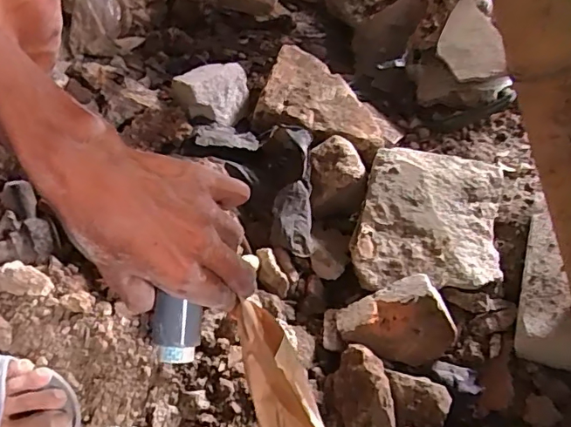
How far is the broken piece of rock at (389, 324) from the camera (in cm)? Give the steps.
Endpoints: (342, 339), (438, 291)
Real size ~ 11.0 cm
Apparent size = sqrt((438 - 342)**2 + (339 - 291)**2) = 107 px
Focal length ~ 510 px
Distance = focal length * real size / apparent size = 510 * 11.0 / 107 = 52.4 cm
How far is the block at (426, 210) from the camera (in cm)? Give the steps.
Endpoints: (350, 254), (499, 254)
Real size ~ 16.9 cm
Apparent size = 499 - 350 = 149 px
Distance = focal length * real size / apparent size = 510 * 16.9 / 149 = 57.8 cm
